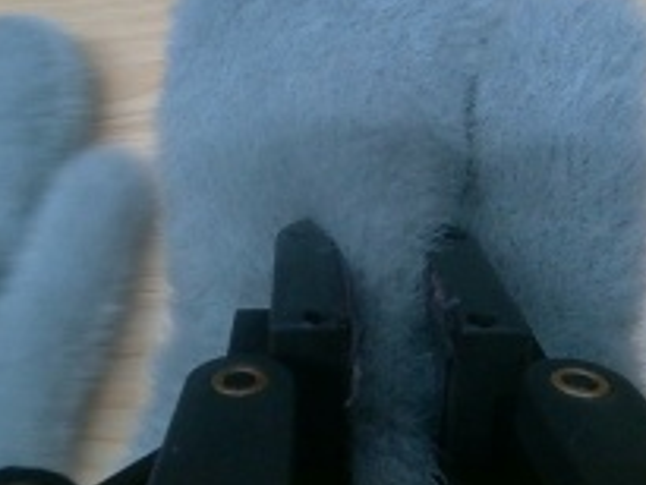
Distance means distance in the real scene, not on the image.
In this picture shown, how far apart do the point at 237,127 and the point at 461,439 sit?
56 millimetres

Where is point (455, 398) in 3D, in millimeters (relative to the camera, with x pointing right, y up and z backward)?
(15, -18, -78)

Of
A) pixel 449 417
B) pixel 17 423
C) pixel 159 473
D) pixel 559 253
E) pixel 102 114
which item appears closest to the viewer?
pixel 159 473

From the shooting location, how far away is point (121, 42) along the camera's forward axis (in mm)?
234

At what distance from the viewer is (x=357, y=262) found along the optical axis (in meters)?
0.097

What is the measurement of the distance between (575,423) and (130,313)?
0.457ft

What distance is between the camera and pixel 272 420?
0.066 meters

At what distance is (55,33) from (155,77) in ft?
0.109

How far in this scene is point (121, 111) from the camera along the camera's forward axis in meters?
0.218

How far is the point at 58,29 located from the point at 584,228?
6.95 inches

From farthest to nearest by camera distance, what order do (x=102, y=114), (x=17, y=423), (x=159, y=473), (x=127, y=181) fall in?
(x=102, y=114)
(x=127, y=181)
(x=17, y=423)
(x=159, y=473)

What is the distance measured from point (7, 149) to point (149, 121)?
0.146ft

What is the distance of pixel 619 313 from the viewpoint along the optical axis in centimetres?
10.4

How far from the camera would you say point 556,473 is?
6.3cm

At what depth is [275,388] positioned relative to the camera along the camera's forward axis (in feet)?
0.232

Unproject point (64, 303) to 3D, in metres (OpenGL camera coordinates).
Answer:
(-0.062, -0.015, -0.162)

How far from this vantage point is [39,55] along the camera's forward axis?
20.4cm

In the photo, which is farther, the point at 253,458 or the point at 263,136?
the point at 263,136

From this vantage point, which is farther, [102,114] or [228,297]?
[102,114]

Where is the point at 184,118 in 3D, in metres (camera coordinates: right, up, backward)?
(-0.023, 0.021, -0.113)

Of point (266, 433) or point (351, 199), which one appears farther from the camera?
point (351, 199)

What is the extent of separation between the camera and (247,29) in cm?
11.1
